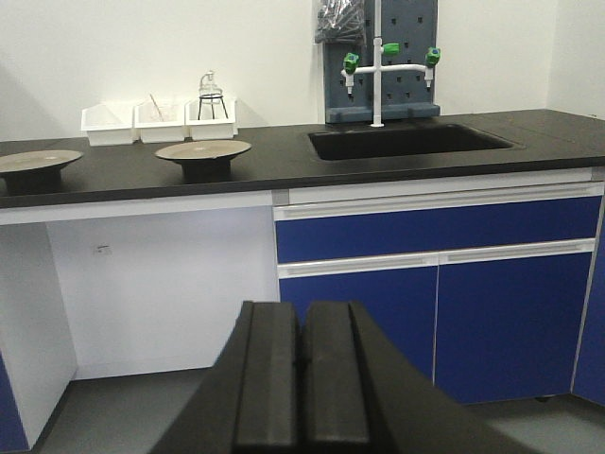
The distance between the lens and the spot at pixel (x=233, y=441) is 69 millimetres.
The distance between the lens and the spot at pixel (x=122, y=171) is 1141 millimetres.
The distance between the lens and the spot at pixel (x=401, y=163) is 1089 millimetres.
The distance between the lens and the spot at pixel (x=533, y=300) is 1176 millimetres.
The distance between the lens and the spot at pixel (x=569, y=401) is 1342 millimetres.
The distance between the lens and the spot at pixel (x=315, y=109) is 1712 millimetres.
